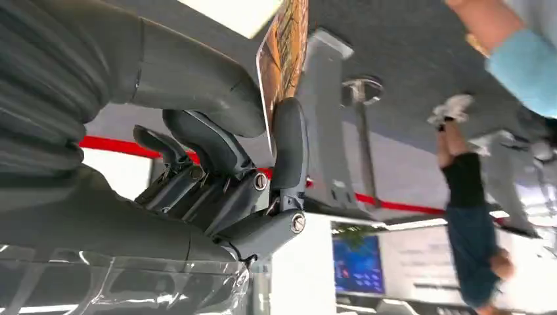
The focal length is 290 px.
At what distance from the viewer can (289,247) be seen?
10.369ft

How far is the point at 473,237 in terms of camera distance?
6.232 feet

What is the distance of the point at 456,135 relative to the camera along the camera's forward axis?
2242 mm

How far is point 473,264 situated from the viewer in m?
1.87

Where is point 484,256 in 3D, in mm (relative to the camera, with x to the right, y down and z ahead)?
(1352, 638, 1851)

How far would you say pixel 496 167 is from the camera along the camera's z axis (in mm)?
2599

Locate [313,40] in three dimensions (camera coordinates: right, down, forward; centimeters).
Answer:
(18.6, -63.9, 151.7)

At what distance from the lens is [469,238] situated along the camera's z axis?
6.270 ft

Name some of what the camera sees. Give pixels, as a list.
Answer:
- orange-brown patterned card [284, 55]

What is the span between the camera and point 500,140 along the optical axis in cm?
269.4

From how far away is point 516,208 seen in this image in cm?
238.5
